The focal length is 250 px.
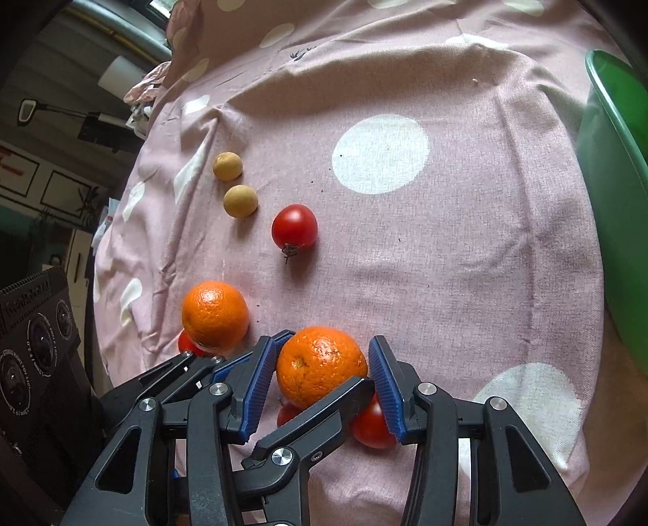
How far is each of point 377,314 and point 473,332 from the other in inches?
1.99

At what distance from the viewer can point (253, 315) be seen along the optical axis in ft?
0.527

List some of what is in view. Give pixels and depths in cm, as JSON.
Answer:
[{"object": "orange", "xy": [320, 366], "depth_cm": 9.9}]

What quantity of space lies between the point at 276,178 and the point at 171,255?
106 mm

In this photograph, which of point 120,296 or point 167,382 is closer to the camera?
point 167,382

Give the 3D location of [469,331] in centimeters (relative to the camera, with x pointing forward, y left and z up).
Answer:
(10.3, -7.0, -2.6)

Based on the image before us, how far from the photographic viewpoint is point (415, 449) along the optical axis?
96mm

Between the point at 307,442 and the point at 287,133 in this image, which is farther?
the point at 287,133

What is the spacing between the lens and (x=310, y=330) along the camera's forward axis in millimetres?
114

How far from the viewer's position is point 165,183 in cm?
24.4

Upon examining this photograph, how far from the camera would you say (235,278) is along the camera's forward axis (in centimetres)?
17.3

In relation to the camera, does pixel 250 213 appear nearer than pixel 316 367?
No

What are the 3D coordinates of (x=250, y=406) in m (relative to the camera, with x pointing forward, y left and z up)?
(0.071, 0.024, -0.042)

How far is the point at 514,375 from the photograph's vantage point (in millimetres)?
83

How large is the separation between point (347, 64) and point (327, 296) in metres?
0.179

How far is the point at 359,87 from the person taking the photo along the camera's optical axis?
0.497 feet

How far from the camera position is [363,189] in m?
0.146

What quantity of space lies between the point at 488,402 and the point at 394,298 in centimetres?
7.2
